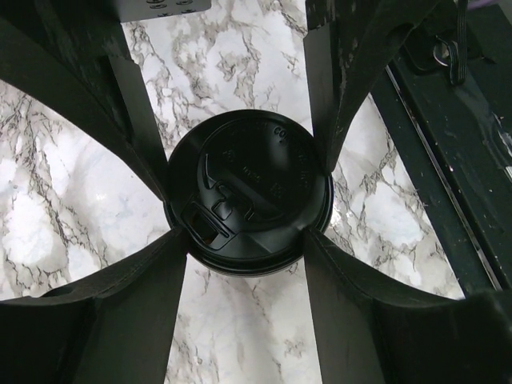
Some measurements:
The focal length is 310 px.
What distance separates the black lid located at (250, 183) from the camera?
0.154 meters.
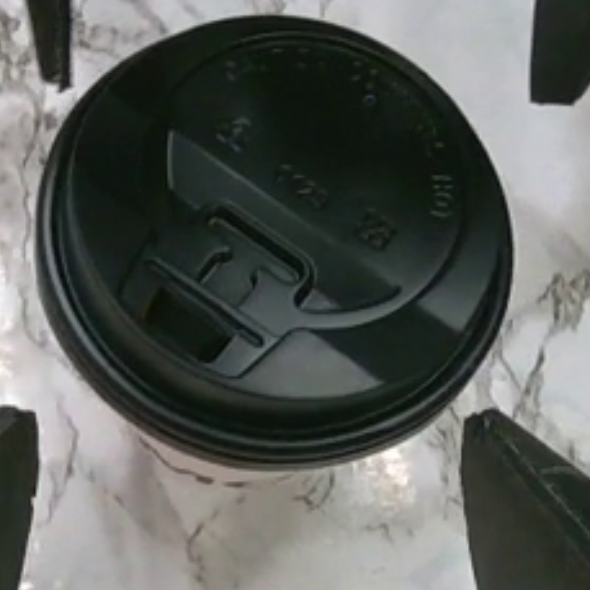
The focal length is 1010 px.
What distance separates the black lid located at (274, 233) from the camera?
0.177 meters.
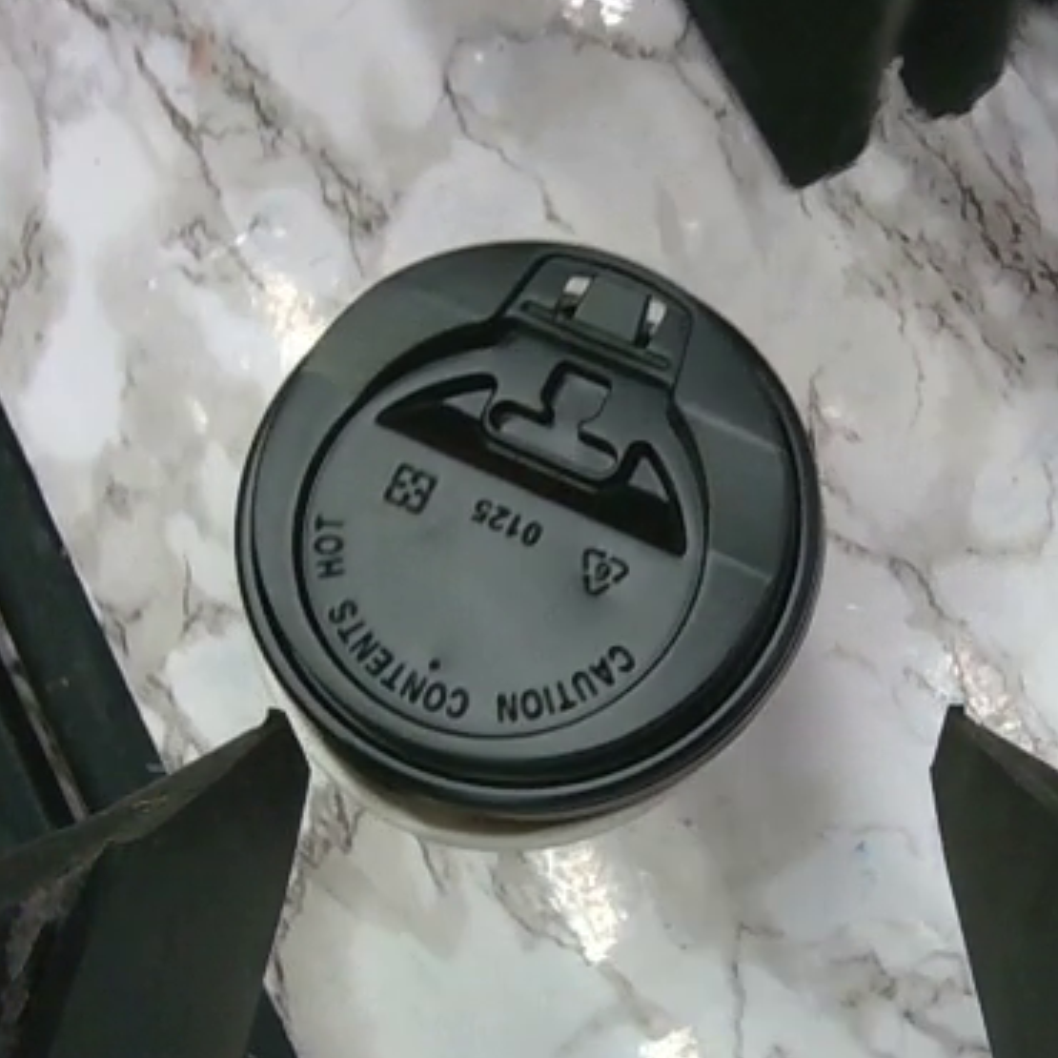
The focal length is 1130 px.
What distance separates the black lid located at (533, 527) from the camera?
0.163 meters.
